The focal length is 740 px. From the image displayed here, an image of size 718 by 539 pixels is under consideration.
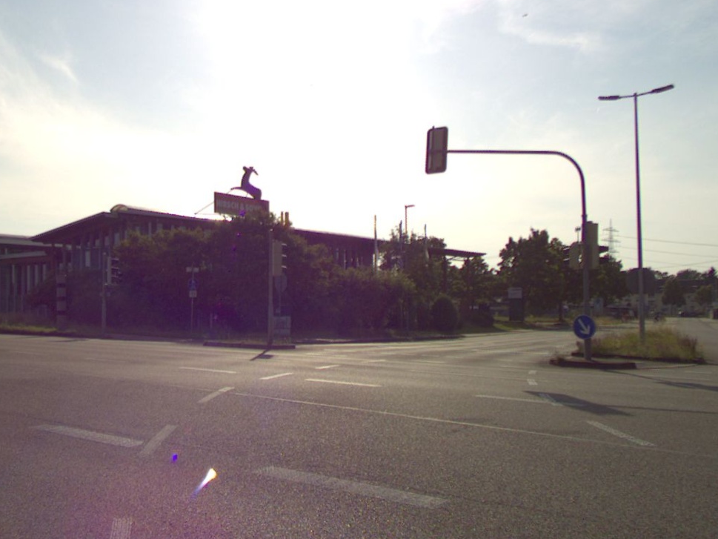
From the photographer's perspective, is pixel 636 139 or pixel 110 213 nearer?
pixel 636 139

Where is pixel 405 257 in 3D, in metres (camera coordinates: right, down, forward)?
(3.27, -0.85, 56.73)

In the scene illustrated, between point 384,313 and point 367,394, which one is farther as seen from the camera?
point 384,313

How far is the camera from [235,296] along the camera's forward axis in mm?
35901

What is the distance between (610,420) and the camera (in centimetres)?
862

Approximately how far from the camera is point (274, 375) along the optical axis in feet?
43.7

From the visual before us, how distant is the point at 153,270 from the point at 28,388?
26.4 metres

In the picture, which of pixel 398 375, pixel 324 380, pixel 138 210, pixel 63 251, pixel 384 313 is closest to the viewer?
pixel 324 380

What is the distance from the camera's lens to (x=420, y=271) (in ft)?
187

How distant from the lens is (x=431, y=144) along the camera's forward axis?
22.1 m

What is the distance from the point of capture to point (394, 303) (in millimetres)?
46390

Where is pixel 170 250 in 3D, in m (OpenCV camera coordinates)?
(-9.51, -0.94, 36.45)

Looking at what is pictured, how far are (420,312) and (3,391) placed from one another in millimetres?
46439

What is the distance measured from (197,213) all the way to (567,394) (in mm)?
41475

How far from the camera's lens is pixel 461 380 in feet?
44.4

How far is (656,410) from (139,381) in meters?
7.18

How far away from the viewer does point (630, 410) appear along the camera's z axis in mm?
10011

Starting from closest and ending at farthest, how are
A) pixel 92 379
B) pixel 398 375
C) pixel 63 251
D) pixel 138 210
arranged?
pixel 92 379 < pixel 398 375 < pixel 138 210 < pixel 63 251

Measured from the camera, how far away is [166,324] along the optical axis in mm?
36471

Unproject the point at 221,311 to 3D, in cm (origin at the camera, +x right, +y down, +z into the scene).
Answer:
(-746, 221, 3957)

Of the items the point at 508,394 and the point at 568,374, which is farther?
the point at 568,374

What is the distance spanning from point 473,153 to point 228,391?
13.0 metres

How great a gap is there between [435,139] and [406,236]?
35172 millimetres
